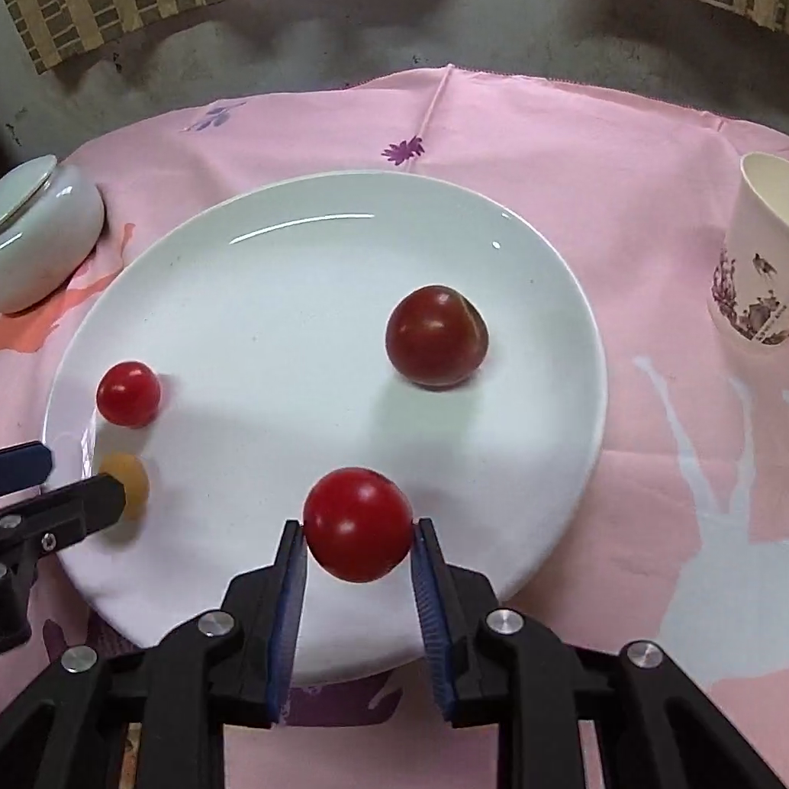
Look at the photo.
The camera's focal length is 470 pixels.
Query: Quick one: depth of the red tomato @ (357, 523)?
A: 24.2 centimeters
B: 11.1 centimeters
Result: B
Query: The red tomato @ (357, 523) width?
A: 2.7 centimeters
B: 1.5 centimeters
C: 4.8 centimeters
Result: A
